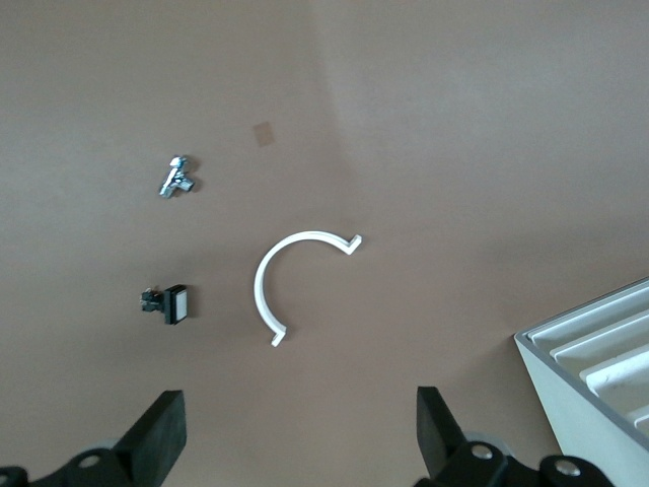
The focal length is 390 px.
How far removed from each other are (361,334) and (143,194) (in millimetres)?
370

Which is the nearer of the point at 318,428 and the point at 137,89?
the point at 137,89

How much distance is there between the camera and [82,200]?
54.5 centimetres

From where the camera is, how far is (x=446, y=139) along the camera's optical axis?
1.752 feet

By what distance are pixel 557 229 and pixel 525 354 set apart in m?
0.185

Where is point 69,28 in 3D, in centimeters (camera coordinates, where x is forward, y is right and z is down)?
(50.4, -33.4, -28.3)

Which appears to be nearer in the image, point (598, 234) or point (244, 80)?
point (244, 80)

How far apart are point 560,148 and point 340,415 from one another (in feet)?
1.653

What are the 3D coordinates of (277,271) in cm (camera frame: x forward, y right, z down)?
(56.6, -7.2, 3.4)

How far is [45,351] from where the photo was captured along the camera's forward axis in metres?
0.586

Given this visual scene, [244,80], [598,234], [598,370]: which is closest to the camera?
[598,370]

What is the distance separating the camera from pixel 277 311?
0.578m

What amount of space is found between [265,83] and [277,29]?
6.9 centimetres

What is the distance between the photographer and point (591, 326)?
1.808 ft

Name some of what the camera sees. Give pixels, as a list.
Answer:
- cabinet [598, 355]

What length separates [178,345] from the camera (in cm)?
58.6

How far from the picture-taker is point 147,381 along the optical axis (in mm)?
597

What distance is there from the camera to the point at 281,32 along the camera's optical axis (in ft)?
1.665
